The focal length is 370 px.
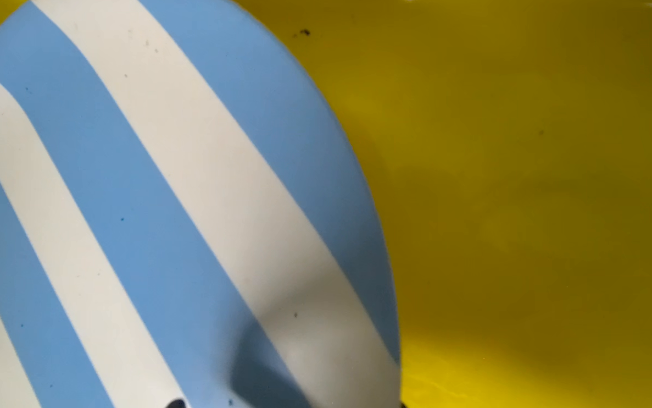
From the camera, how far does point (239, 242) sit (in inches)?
3.85

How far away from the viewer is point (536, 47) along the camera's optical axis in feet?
0.375

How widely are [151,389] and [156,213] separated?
5.2cm

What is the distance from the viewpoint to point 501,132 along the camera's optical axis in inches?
4.65

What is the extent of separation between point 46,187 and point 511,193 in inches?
6.09

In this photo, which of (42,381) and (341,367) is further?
(42,381)

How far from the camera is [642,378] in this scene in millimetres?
111

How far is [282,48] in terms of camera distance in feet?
0.301

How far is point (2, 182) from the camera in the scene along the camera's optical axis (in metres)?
0.128

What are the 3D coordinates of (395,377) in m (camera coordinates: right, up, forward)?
(0.015, -0.036, 0.083)

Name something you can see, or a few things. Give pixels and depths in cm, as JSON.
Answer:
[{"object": "blue-white striped plate", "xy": [150, 231], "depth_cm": 10.8}]

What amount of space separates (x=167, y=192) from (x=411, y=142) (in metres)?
0.079

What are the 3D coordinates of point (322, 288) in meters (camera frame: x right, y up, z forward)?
(-0.001, -0.019, 0.089)

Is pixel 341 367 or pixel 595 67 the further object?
pixel 595 67

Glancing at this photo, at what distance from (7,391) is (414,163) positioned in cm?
17.2

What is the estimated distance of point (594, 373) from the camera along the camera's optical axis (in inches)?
4.46

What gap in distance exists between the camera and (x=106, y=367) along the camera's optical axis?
115mm
